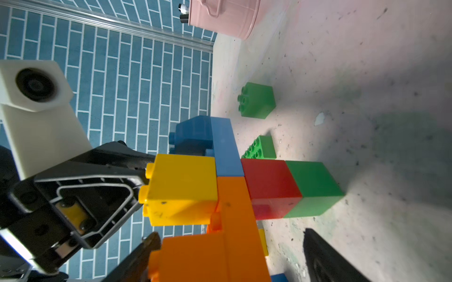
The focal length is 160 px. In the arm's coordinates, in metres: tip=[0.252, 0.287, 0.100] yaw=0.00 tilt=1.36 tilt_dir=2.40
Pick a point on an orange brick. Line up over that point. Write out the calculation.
Orange brick: at (207, 259)
Spot straight below the gripper: (343, 228)
Error right in the image: about 0.026 m, after correcting for the viewing angle (in raw pixels, the point is left of the landing spot)
Error up in the image: about -0.001 m
Image right, in the arm's axes = (cos(yaw), sin(yaw)) = (cos(0.00), sin(0.00)) = (1.000, 0.000)
Image up, in the arm's axes = (-sin(yaw), cos(yaw)) = (0.000, 1.000)
Move = error right * image right + error up * image up = 0.026 * (1.000, 0.000) + (-0.001) * (0.000, 1.000) = (0.026, -0.001) m
New position = tip + move = (0.252, 0.287) + (0.026, -0.001) = (0.278, 0.286) m
Length of the move = sqrt(0.026^2 + (-0.001)^2) = 0.026 m
Lined up already (within 0.02 m)? 0.026 >= 0.02, so no
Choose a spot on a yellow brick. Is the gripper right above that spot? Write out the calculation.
Yellow brick: at (183, 186)
Spot straight below the gripper: (343, 228)
Error right in the image: about 0.004 m
Error up in the image: about 0.027 m
Image right, in the arm's axes = (cos(yaw), sin(yaw)) = (cos(0.00), sin(0.00)) = (1.000, 0.000)
Image up, in the arm's axes = (-sin(yaw), cos(yaw)) = (0.000, 1.000)
Move = error right * image right + error up * image up = 0.004 * (1.000, 0.000) + 0.027 * (0.000, 1.000) = (0.004, 0.027) m
New position = tip + move = (0.252, 0.287) + (0.004, 0.027) = (0.256, 0.314) m
Length of the move = sqrt(0.004^2 + 0.027^2) = 0.027 m
Lined up (within 0.02 m)? 0.027 >= 0.02, so no
